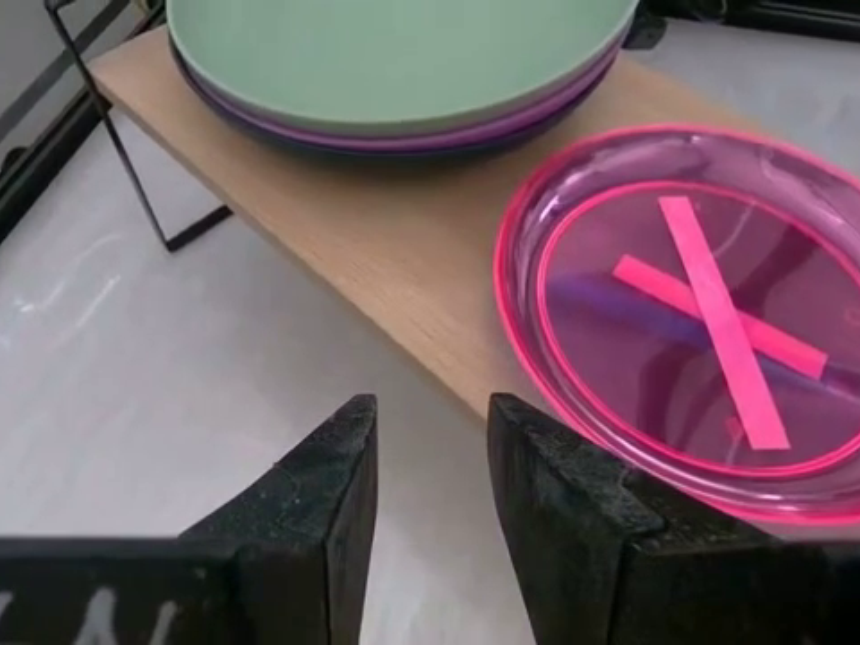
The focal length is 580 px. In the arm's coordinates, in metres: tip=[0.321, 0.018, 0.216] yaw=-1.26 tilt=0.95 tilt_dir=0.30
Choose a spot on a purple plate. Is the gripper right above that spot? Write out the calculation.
Purple plate: pixel (352, 144)
Where the gripper would land: (396, 616)
Error right in the image ≈ -0.021 m
Error up in the image ≈ 0.128 m
Image right, in the arm's axes = (cos(yaw), sin(yaw)) = (cos(-1.26), sin(-1.26)) = (0.306, -0.952)
Image up, in the arm's axes = (-sin(yaw), cos(yaw)) = (0.952, 0.306)
Move = error right * image right + error up * image up = -0.021 * (0.306, -0.952) + 0.128 * (0.952, 0.306) = (0.115, 0.059) m
Target = tip + move = (0.321, 0.018) + (0.115, 0.059) = (0.436, 0.077) m
Distance to move = sqrt(0.115^2 + 0.059^2) = 0.129 m
Lined up (within 0.02 m)? 0.129 >= 0.02, so no
